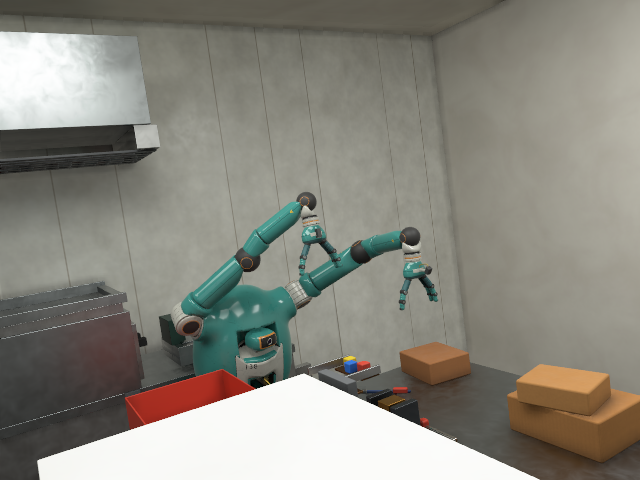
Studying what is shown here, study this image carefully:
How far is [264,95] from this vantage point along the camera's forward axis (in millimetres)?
3156

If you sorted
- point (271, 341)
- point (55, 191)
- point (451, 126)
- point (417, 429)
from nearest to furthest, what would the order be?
point (417, 429)
point (271, 341)
point (55, 191)
point (451, 126)

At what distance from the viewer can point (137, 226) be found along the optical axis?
2.787 m

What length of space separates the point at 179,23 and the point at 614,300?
284.5cm

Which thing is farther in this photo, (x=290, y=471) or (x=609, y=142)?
(x=609, y=142)

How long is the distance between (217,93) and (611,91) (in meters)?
2.124

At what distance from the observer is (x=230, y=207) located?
10.001 feet

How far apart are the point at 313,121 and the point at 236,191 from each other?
690mm

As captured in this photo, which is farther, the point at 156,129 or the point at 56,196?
the point at 56,196

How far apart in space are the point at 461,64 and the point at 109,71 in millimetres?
2378

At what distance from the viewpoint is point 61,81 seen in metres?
2.107

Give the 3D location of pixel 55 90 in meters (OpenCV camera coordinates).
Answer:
(-1.044, -0.590, 2.096)

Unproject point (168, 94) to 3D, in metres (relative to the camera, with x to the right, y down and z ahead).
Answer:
(-0.818, -0.786, 2.868)

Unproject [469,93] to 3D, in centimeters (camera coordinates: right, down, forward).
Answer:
(101.4, -99.4, 360.5)

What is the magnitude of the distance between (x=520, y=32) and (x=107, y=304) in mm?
2767

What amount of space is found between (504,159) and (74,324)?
2689 millimetres

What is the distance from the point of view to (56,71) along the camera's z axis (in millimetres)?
2098

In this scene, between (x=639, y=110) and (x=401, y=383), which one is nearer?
(x=401, y=383)

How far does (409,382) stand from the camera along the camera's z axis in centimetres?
188.1

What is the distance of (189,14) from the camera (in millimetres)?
2790

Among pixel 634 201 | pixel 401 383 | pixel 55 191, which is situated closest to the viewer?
pixel 401 383

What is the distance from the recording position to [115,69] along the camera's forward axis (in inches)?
87.02

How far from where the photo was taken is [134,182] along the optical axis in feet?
9.117
